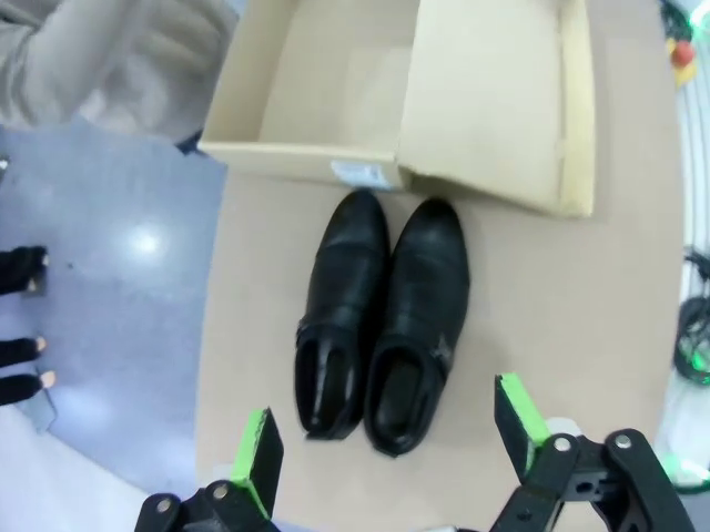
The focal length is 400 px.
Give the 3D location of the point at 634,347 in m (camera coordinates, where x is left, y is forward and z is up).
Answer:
(-0.327, 0.391, -0.088)

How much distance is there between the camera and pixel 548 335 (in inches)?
16.41

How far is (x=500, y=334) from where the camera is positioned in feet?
1.41

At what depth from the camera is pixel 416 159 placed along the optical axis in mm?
338

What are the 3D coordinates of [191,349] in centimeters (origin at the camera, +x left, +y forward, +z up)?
(69.5, 158.1, -32.4)

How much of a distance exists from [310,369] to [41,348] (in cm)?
234.9

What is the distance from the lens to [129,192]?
1.69 meters

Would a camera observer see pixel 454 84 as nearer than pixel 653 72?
Yes

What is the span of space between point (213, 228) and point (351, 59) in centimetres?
123.4

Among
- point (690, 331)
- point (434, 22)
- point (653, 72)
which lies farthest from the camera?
point (690, 331)

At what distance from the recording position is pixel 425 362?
1.164 ft

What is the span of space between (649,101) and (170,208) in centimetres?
172.1

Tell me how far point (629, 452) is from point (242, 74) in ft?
1.63

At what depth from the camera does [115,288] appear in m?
1.69

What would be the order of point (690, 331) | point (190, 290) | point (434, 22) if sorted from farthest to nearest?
point (190, 290)
point (690, 331)
point (434, 22)

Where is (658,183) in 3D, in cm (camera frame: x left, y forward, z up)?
(-37.3, 39.1, 11.1)

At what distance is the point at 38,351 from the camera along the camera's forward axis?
181.6cm

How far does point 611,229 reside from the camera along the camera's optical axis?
0.41m

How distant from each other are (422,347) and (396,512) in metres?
0.25

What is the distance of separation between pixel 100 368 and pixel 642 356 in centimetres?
213.9

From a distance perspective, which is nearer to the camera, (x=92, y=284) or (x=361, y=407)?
(x=361, y=407)

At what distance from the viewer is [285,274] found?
48.7 cm

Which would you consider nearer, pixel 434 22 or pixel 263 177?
pixel 434 22
